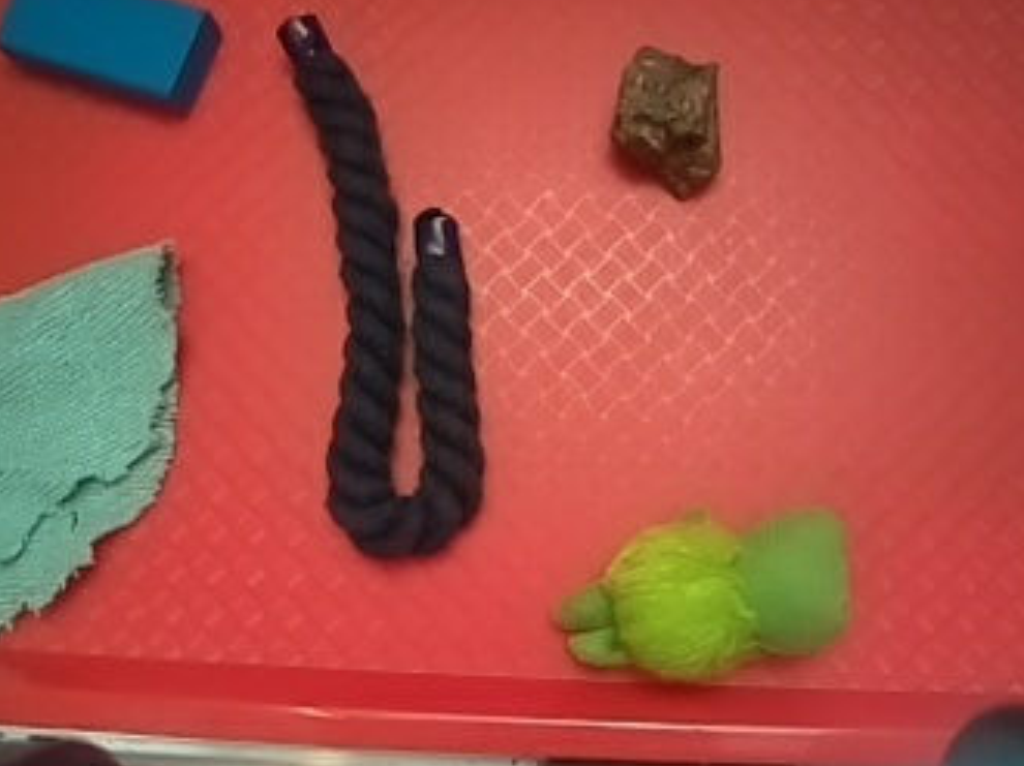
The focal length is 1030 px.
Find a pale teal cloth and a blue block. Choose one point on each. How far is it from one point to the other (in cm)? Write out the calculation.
Pale teal cloth: at (7, 432), depth ≈ 31.8 cm
Blue block: at (113, 32), depth ≈ 32.5 cm
Difference in the image plane ≈ 13.3 cm
Depth difference = 32.5 - 31.8 = 0.7 cm
Straight-line distance = sqrt(difference in the image plane^2 + depth difference^2) = sqrt(13.3^2 + 0.7^2) = 13.3 cm
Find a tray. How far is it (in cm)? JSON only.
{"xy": [966, 426], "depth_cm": 32.1}
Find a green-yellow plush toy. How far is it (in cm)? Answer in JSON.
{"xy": [715, 596], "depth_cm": 28.9}
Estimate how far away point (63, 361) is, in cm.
32.0
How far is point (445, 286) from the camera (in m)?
0.316
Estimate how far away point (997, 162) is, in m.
0.329
